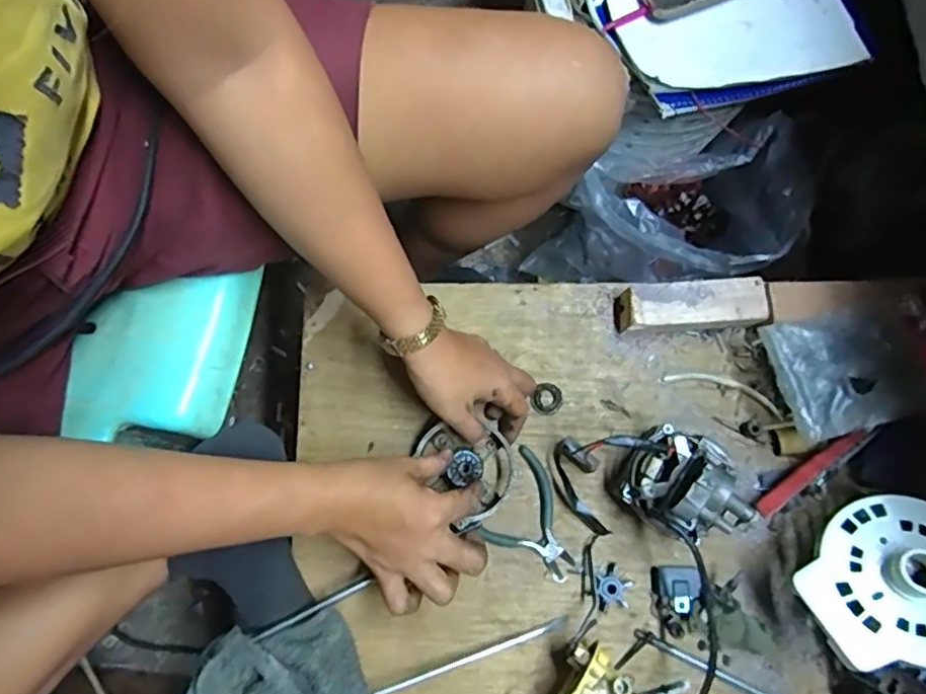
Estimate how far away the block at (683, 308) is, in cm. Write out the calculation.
Endpoints: (613, 311), (769, 301)
True size ≈ 14.3 cm
Size in pixels = √((769 − 613)² + (311 − 301)²) = 156 px
Focal length ≈ 600 px
Depth = focal length × true size / size in pixels = 600 × 14.3 / 156 = 55.0 cm
